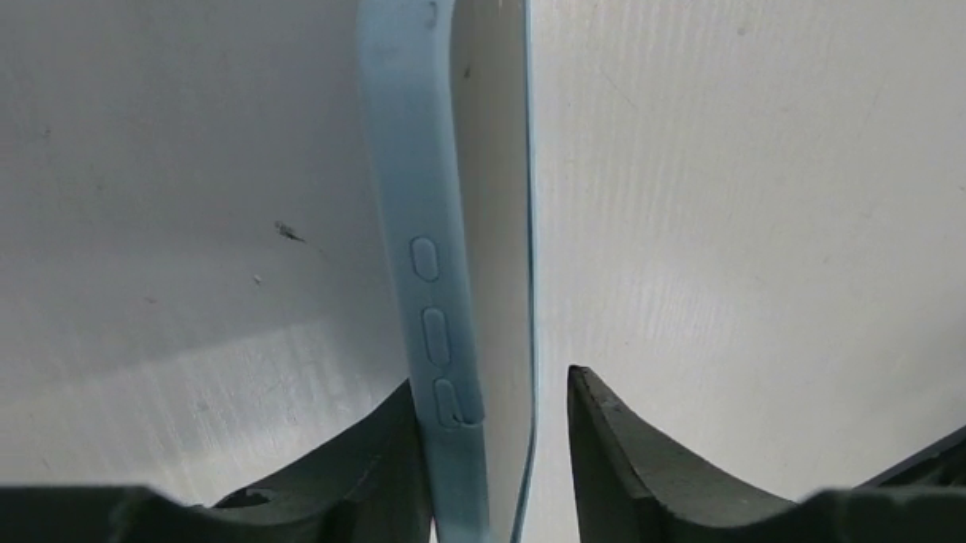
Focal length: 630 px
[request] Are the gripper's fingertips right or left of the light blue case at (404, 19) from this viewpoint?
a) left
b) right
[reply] b) right
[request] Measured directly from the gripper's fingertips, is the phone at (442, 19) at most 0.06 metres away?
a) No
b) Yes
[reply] a) No
